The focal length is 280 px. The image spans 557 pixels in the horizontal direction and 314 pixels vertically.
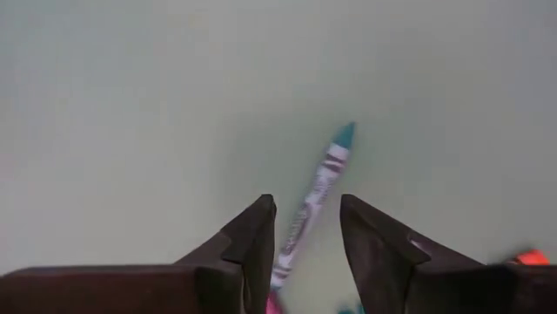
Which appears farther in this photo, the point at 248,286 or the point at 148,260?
the point at 148,260

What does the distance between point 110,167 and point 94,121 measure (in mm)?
25

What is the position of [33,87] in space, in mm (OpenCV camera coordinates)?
(-131, -39, 147)

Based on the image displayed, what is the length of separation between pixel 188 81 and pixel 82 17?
0.208 feet

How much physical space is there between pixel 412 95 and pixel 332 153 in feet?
0.143

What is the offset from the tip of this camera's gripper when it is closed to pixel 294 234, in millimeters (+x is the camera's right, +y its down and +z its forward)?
(-4, 17, 30)

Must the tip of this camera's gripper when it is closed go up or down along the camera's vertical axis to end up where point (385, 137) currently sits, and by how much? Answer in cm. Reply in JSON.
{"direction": "up", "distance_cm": 3.0}

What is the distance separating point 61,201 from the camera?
0.505 feet

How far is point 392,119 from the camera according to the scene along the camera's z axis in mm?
127

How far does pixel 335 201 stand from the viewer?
0.443 feet

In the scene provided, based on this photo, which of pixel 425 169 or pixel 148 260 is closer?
pixel 425 169

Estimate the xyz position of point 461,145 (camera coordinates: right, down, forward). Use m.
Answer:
(0.080, -0.007, 0.124)

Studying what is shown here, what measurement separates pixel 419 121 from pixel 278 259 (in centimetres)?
9.3

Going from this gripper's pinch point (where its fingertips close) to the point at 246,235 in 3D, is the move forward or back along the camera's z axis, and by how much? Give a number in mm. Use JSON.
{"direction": "back", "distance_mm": 37}

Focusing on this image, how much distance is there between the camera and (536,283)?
0.035 metres

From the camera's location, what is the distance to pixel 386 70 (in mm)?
124

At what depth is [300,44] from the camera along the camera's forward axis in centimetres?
12.8

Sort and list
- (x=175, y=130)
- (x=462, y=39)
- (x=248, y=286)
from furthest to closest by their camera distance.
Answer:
(x=175, y=130)
(x=462, y=39)
(x=248, y=286)

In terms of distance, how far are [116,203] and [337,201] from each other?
116 mm

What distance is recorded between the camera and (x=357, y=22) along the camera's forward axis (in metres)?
0.123

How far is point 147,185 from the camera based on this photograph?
14.6cm

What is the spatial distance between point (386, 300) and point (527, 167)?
0.102 metres

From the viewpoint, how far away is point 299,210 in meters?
0.138

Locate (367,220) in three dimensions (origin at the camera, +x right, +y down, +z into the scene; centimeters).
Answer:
(2.5, 1.7, 8.2)

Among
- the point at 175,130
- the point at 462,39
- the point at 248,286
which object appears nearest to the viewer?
the point at 248,286

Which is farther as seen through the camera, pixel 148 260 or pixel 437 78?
pixel 148 260

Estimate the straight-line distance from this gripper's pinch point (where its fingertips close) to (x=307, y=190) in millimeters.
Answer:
27
